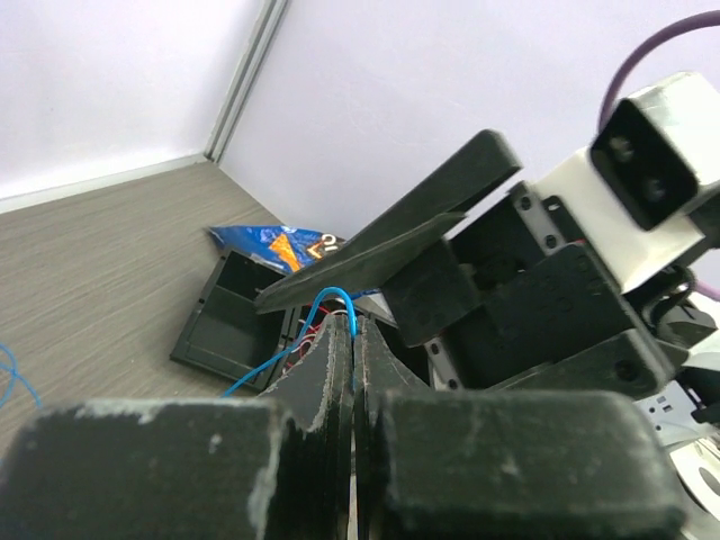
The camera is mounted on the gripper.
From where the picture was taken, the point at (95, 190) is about 0.68 meters away.
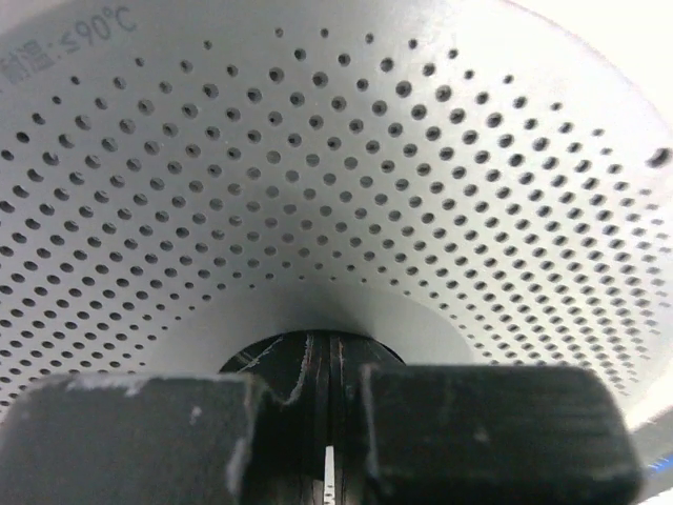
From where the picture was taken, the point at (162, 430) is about 0.03 meters away.
